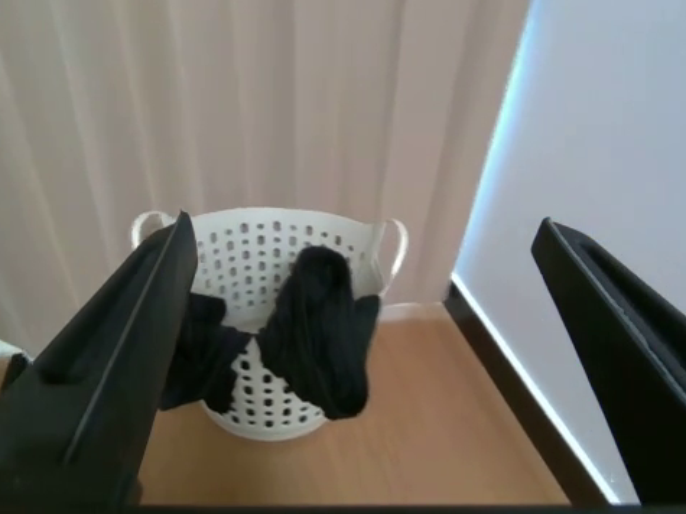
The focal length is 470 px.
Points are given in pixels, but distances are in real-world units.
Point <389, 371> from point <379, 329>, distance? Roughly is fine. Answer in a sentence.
The actual distance between point <389, 371> and point <379, 329> is close to 0.13 metres.
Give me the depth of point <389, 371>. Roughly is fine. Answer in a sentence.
From where the picture was taken, point <389, 371> is about 1.07 metres away.
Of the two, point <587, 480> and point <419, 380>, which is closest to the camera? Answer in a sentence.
Comparing how far point <587, 480> and point <419, 380> are from the camera, the nearer is point <587, 480>.
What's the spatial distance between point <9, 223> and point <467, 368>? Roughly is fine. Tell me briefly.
The straight-line distance between point <9, 223> and point <467, 368> is 0.99 metres.
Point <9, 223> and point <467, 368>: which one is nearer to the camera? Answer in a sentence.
Between point <9, 223> and point <467, 368>, the one closer to the camera is point <9, 223>.
